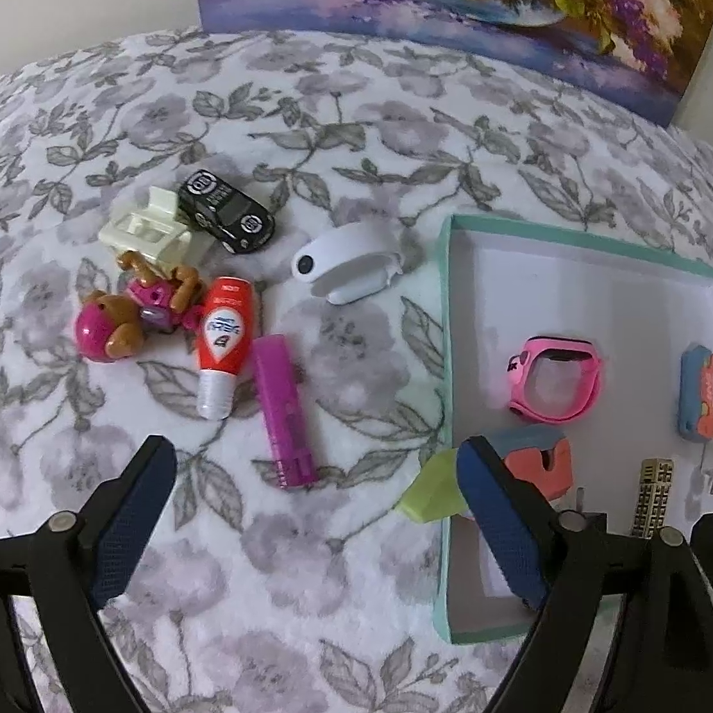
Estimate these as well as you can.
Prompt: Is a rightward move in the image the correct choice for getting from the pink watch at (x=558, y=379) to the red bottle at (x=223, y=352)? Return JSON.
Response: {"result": "no"}

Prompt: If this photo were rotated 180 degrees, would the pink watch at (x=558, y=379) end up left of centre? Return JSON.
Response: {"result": "yes"}

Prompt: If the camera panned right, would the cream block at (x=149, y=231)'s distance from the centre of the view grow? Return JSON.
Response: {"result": "yes"}

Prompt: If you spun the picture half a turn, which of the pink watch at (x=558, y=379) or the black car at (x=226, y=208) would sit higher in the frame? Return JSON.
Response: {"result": "the pink watch"}

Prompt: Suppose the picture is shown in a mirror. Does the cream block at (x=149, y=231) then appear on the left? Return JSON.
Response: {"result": "no"}

